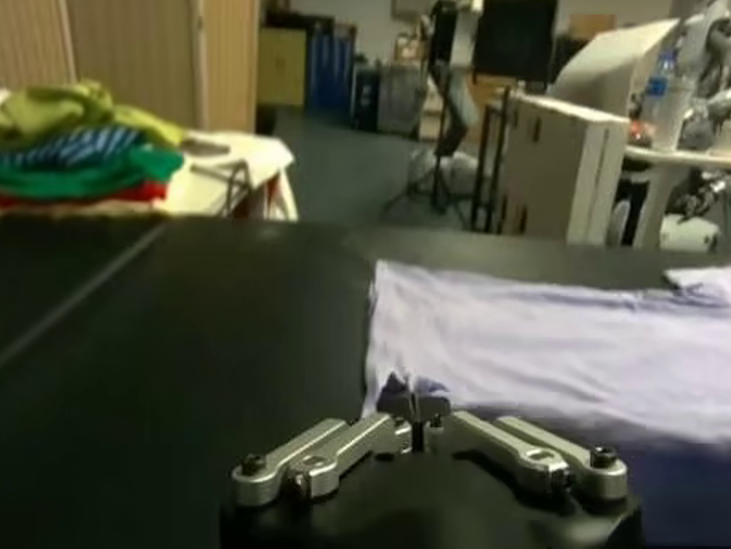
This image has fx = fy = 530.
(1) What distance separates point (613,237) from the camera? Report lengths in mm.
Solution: Roughly 2852 mm from the viewpoint.
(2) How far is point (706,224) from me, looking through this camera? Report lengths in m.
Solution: 2.793 m or so.
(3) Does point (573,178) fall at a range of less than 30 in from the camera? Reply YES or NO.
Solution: NO
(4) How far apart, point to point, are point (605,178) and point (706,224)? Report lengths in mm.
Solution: Straight line: 1924 mm.
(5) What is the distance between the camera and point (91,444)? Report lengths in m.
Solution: 0.308 m or so.
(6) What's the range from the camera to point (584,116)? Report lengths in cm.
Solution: The camera is 135.2 cm from point (584,116).
